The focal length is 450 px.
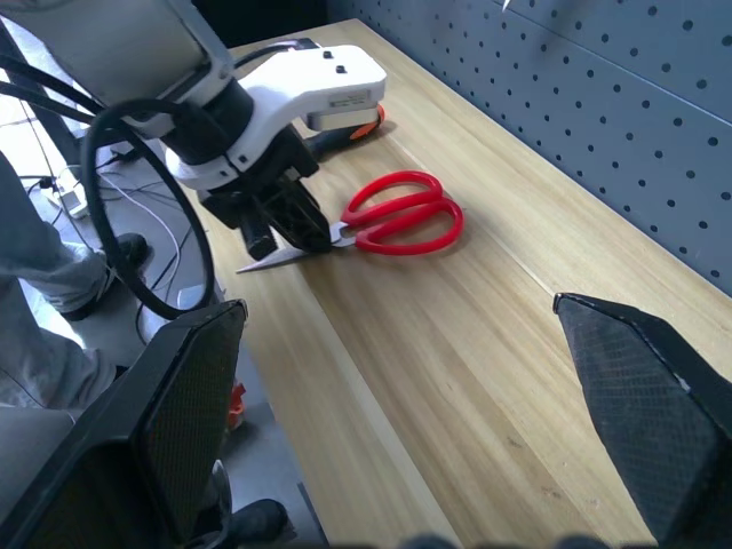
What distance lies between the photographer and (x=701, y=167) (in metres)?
0.297

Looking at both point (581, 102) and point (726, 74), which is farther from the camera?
point (581, 102)

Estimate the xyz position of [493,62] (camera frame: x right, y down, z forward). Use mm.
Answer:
(126, -203, 426)

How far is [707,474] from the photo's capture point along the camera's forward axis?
6.0 centimetres

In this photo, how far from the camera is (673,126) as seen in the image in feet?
0.987

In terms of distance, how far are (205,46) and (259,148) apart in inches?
2.08

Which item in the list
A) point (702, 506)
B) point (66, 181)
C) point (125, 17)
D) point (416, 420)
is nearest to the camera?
point (702, 506)

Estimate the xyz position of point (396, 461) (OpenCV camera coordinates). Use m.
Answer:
(0.018, 0.099, 0.234)

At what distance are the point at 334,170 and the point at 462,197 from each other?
112 mm

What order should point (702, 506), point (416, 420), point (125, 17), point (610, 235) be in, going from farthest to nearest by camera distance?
point (610, 235)
point (416, 420)
point (125, 17)
point (702, 506)

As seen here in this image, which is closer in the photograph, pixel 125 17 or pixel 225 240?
pixel 125 17

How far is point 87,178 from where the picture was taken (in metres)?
0.188

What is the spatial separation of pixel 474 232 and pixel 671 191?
5.67 inches

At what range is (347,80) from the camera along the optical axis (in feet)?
0.767

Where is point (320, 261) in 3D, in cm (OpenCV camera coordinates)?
(-3.0, -0.9, 32.3)

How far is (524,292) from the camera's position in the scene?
299 mm

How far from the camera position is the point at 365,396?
257mm

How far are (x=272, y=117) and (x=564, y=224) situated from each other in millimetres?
230

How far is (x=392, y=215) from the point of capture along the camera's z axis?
349mm

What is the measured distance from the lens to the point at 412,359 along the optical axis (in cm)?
27.1

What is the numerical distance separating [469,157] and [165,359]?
36.5cm

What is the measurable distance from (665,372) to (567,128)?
1.196 ft

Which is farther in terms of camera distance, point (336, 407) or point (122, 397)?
point (336, 407)
